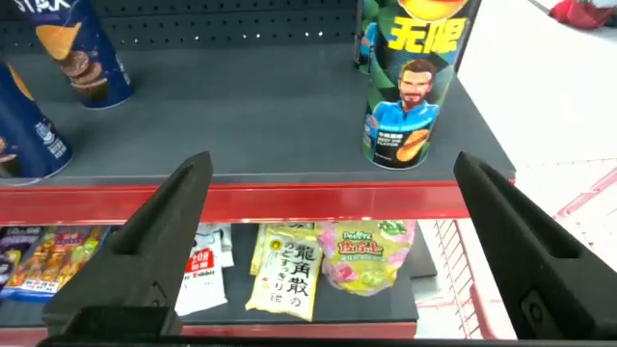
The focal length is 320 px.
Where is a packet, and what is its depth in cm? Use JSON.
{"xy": [364, 246], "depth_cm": 57.0}
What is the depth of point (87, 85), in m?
0.366
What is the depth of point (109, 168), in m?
0.309
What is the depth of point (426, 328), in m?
1.050
